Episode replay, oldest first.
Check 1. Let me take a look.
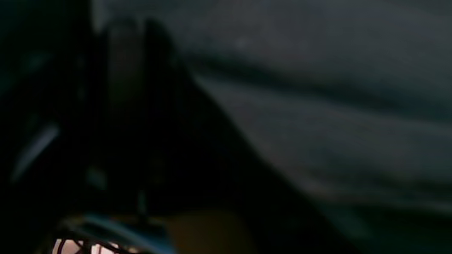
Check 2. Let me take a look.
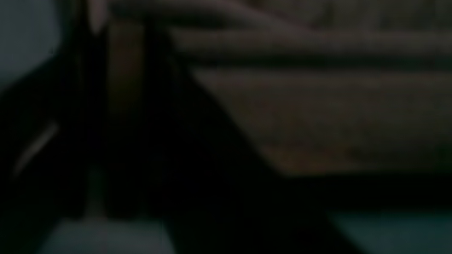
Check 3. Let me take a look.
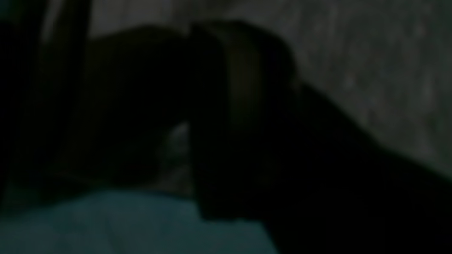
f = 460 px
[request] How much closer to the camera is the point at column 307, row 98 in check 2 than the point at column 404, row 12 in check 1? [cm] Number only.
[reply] 2.7
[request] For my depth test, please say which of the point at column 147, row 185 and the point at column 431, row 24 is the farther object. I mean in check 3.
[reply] point at column 431, row 24
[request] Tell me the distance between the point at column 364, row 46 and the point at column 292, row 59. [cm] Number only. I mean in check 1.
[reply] 3.0
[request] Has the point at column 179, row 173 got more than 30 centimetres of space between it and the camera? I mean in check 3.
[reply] No.
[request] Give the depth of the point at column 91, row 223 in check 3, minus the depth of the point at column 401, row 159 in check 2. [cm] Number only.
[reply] -5.9
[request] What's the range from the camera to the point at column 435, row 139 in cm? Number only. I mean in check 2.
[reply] 17.8
